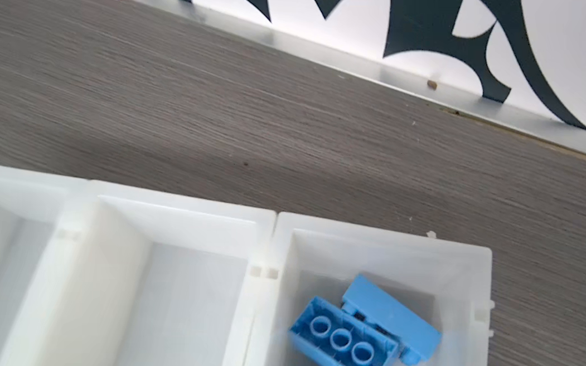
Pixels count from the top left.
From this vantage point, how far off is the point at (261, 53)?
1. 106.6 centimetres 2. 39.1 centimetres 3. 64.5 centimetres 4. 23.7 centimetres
2.
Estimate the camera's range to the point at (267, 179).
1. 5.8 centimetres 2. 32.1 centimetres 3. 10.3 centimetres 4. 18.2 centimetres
2.
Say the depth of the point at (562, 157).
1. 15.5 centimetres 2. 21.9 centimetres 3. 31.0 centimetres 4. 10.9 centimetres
3.
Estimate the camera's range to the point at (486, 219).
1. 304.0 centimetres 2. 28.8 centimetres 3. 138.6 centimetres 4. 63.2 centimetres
2.
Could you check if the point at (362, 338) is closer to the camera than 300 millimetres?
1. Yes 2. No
1.
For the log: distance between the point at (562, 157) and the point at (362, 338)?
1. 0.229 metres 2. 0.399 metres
1.
